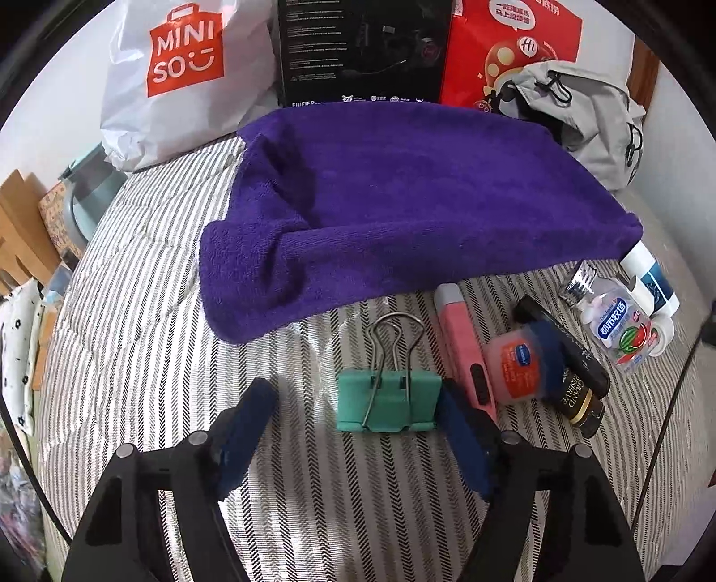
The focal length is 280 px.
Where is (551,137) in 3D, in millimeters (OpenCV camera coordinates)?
(256, -222, 231)

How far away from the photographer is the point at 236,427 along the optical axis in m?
0.079

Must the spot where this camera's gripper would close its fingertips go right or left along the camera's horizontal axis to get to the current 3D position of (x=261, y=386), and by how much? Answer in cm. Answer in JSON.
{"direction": "left", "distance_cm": 3.9}

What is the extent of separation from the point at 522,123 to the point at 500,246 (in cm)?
27.0

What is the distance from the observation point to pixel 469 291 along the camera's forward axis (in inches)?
5.80

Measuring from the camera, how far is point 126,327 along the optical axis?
134mm

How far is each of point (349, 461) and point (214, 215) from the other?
0.192 m

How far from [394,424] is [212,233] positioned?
0.370ft

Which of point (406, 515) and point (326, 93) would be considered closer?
point (406, 515)

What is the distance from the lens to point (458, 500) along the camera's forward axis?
3.60 inches

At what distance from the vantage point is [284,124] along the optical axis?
8.04 inches

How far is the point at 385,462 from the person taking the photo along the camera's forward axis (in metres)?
0.103

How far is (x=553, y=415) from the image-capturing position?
0.356ft

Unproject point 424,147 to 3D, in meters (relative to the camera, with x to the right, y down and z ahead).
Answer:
(0.070, -0.159, 0.229)

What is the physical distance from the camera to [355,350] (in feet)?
0.427

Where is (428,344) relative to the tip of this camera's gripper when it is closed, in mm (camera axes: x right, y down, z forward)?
(37, -18, 1)

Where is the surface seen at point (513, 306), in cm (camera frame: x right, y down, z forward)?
(9.5, -0.2, 14.3)

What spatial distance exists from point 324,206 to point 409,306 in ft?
0.300

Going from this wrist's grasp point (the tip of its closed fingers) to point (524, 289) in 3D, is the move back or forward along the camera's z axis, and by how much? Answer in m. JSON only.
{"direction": "forward", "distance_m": 0.019}

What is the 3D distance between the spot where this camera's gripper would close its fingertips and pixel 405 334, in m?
0.035

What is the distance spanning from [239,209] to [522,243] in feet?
0.516

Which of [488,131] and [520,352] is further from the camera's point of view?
[488,131]

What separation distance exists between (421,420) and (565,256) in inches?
6.28

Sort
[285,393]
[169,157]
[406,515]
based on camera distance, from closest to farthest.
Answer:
[406,515] < [285,393] < [169,157]

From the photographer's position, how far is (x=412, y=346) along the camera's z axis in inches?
5.12

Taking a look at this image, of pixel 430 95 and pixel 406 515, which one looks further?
pixel 430 95

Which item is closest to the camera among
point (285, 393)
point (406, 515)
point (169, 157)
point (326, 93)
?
point (406, 515)
